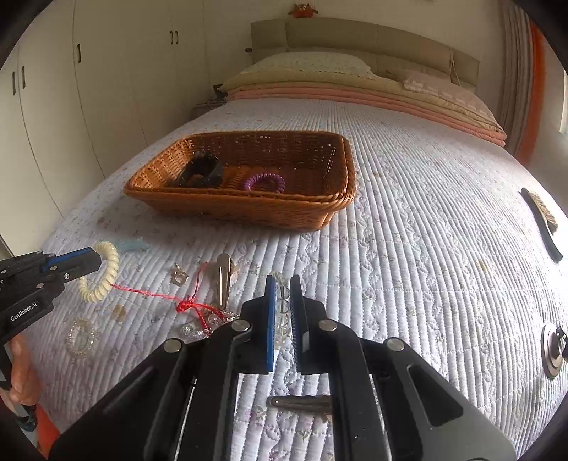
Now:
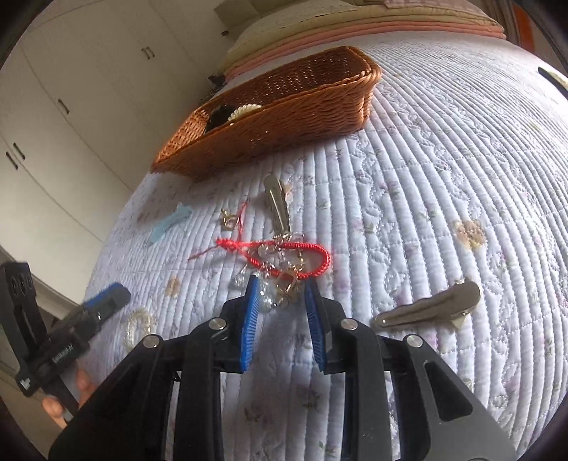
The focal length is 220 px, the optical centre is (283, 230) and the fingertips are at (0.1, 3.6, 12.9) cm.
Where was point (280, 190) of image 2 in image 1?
[229, 270]
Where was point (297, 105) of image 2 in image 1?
[266, 205]
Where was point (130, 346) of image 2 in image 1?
[70, 346]
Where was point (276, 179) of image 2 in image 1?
[228, 257]
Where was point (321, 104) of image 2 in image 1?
[289, 211]
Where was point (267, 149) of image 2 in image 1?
[230, 218]
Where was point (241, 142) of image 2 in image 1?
[211, 209]
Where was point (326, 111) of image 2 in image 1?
[291, 216]
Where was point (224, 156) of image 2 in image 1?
[192, 211]
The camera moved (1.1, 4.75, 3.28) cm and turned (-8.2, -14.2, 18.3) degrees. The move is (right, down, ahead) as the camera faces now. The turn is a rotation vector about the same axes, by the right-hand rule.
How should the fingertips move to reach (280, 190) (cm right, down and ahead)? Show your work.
In image 1: (229, 270)
Lens distortion: small
With the camera's turn undone = (229, 270) rotated by (8.2, 14.2, -18.3) degrees = (294, 244)
Parallax in y = 244 - 190 = 54 px
Pixels from centre = 244 - 230 = 14 px
Depth = (focal length * move down - pixels from centre * move ahead) / parallax = (220 * 4.75 - 14 * 3.28) / 54 = (1045 - 45.92) / 54 = 999.08 / 54 = 18.5 cm
Right of the camera = (x - centre x) * depth / focal length = (280 - 283) * 18.5 / 220 = -0.3 cm
Down from the camera = (y - centre y) * depth / focal length = (190 - 230) * 18.5 / 220 = -3.4 cm
From the fingertips = (right, down, depth) - fingertips = (-0.3, -3.4, 18.5) - (0.1, 3.6, 12.9) = (-0.4, -7.0, 5.6) cm
If I closed now, would that point be between the fingertips? no
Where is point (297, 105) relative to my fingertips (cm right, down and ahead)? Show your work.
In image 1: (266, 205)
Lens distortion: too large to triangulate
Depth: about 15.1 cm
Right of the camera: about 1.1 cm
Down from the camera: about -9.8 cm
From the fingertips = (right, down, depth) - fingertips = (1.1, -9.8, 15.1) - (0.1, 3.6, 12.9) = (1.0, -13.4, 2.2) cm
If I closed now, would that point be between the fingertips? no
